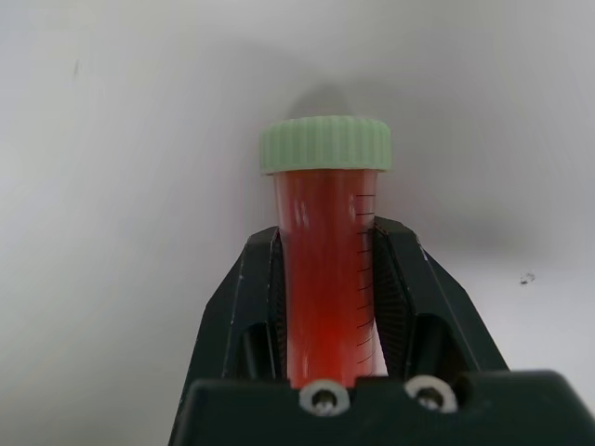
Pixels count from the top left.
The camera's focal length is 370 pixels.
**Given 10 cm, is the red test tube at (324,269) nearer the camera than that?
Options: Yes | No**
Yes

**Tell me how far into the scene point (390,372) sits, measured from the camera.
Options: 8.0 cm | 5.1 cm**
8.0 cm

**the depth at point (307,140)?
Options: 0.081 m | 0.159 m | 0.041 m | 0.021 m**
0.081 m

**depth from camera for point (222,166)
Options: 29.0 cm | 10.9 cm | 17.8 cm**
10.9 cm

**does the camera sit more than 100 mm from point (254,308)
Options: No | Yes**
No

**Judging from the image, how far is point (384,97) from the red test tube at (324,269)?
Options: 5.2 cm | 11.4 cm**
5.2 cm

